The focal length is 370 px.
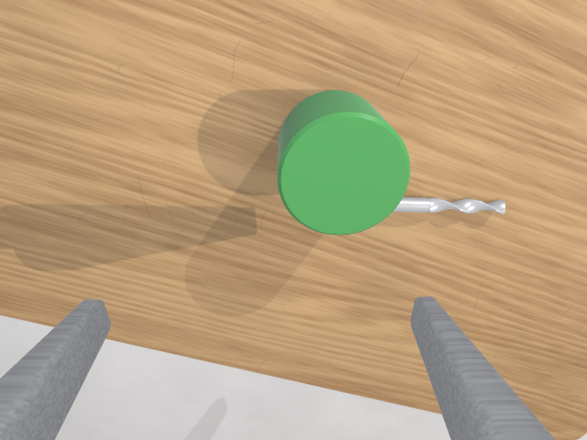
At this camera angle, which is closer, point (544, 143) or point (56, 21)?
point (56, 21)

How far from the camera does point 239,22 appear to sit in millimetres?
142

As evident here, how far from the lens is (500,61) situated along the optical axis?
0.15 m

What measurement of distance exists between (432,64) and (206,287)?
0.16 m

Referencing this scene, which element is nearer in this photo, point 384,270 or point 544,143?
point 544,143

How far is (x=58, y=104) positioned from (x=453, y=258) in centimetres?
20.5

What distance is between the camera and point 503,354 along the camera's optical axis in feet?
0.79

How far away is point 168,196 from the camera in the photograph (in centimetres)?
17.8

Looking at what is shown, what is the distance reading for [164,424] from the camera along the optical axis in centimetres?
27.1

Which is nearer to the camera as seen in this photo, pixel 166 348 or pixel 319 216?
pixel 319 216

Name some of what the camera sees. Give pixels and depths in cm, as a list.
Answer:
- cylinder (340, 164): 12.9 cm

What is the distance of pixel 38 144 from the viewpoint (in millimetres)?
164

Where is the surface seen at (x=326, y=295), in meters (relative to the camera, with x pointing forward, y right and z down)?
(0.212, 0.019, 0.044)

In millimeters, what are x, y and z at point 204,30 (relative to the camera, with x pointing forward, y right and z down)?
(143, -35, -74)

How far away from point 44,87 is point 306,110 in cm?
11.0

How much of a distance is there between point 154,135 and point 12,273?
0.12 metres

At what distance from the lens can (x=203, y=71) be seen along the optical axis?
15.1 cm

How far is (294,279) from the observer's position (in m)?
0.21
